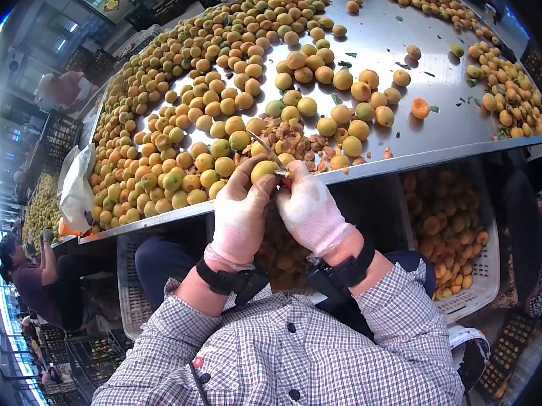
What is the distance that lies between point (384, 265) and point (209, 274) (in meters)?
0.239

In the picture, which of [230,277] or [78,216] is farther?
[78,216]

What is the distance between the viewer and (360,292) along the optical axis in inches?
9.41

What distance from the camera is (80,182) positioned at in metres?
0.499

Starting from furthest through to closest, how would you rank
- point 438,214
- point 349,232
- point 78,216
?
point 78,216, point 438,214, point 349,232

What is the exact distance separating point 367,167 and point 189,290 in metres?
0.356

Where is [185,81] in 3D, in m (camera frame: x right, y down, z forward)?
(-0.332, -0.489, 0.680)

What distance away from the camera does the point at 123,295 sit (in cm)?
69.4

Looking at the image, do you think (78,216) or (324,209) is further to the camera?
(78,216)

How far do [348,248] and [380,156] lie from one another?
0.249 metres

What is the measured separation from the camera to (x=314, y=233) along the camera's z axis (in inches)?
9.98

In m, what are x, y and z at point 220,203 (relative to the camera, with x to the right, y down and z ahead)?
(-0.066, 0.001, 0.268)

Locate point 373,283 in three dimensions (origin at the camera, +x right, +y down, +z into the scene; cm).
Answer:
(13.2, 10.1, 22.9)

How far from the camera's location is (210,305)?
27.0cm

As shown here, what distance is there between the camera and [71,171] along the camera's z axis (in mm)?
501

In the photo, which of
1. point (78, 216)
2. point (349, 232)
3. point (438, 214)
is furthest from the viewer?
point (78, 216)

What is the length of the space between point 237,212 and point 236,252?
0.171 feet

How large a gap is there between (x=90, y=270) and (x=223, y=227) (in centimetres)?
121.9

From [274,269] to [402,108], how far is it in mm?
610

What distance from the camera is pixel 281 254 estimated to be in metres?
0.665

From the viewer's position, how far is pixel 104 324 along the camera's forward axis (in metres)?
1.032

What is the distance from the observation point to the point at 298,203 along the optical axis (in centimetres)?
25.3
